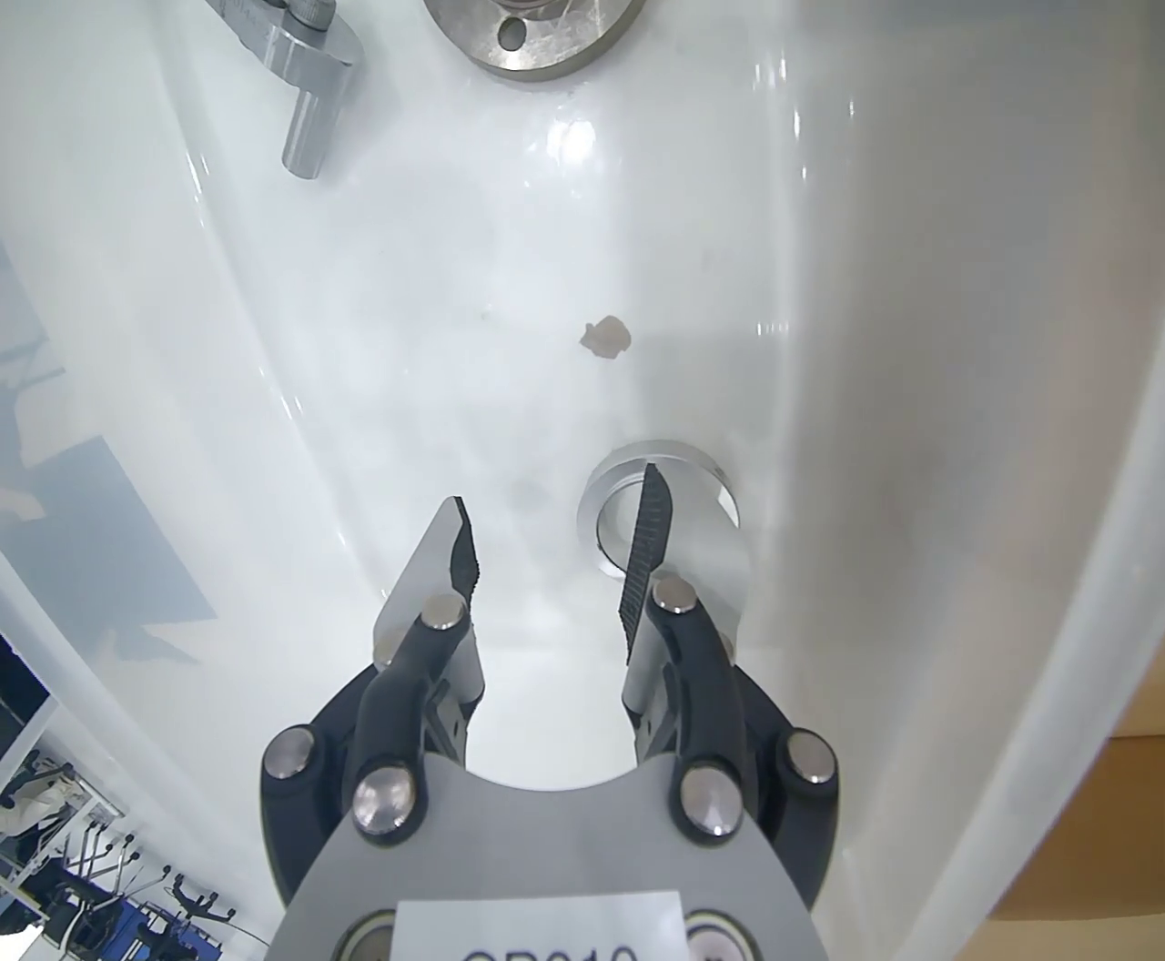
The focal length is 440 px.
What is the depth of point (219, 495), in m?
0.192
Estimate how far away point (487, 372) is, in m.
0.143
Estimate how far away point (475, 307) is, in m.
0.135
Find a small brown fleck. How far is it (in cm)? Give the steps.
Position in the image: (604, 338)
Endpoints: (588, 323), (624, 350)
Apparent size = √((624 - 588)² + (350 - 323)²) = 45 px
Real size ≈ 1.3 cm
Distance from the camera = focal length × real size / apparent size = 440 × 1.3 / 45 = 12.7 cm
